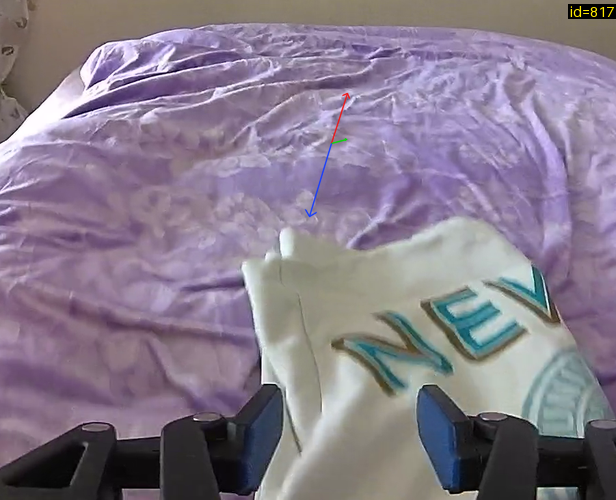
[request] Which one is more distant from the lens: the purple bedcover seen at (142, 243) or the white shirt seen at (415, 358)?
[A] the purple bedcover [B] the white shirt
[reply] A
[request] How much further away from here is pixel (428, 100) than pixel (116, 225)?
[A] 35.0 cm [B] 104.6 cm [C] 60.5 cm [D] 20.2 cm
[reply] A
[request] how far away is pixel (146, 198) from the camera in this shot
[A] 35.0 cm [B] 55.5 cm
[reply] B
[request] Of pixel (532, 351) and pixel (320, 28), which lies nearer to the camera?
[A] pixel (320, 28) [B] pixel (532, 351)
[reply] B
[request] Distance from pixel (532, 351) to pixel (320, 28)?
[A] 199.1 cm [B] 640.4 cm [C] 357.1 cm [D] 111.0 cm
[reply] D
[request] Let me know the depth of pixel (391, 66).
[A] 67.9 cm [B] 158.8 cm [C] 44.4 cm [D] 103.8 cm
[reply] D
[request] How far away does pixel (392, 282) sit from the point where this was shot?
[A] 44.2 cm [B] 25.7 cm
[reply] A
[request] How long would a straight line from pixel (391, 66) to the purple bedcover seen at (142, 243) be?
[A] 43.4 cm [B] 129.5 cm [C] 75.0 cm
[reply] C
